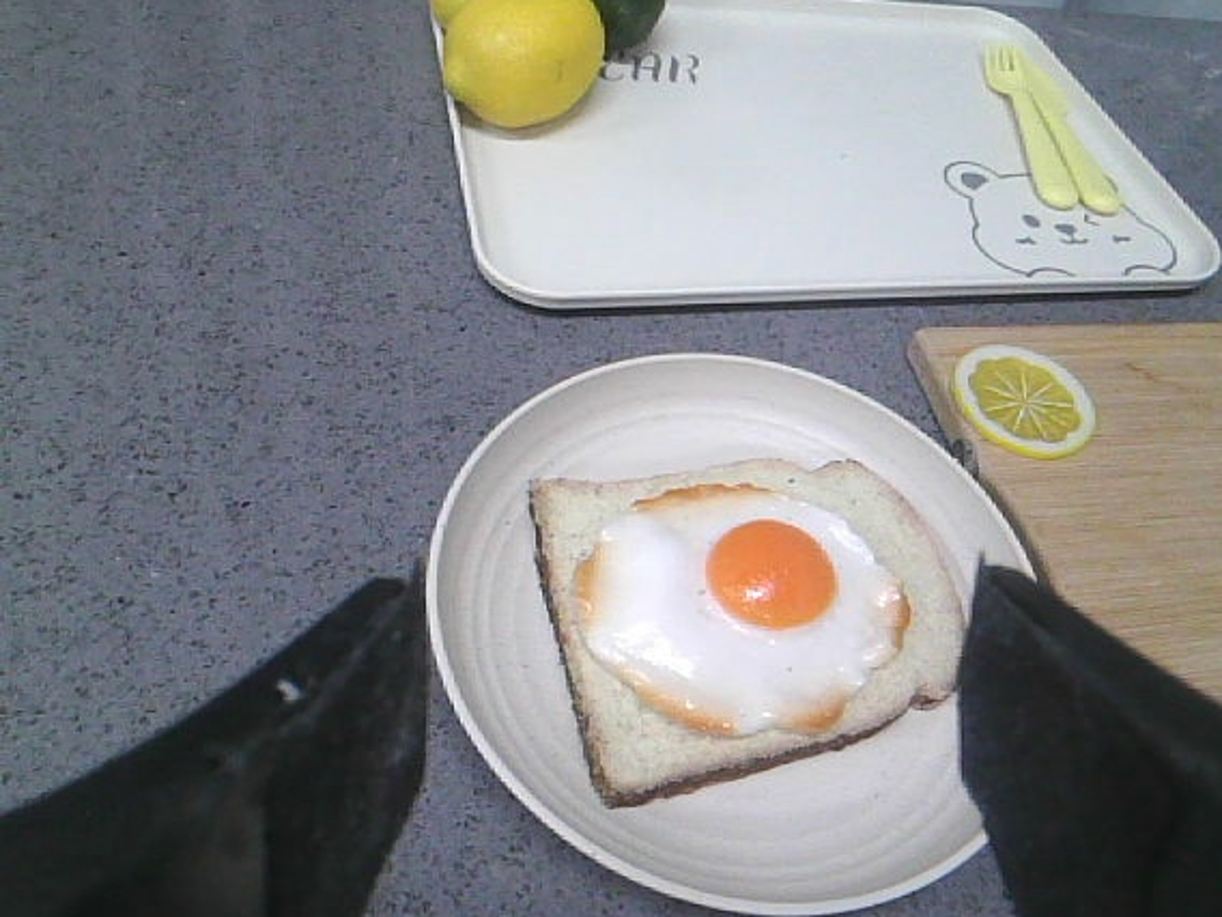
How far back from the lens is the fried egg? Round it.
Estimated at 13 inches.

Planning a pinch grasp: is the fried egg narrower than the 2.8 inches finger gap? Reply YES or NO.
NO.

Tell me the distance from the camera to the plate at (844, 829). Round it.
I'd estimate 12 inches.

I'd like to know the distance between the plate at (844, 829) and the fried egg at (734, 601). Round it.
Looks like 3 inches.

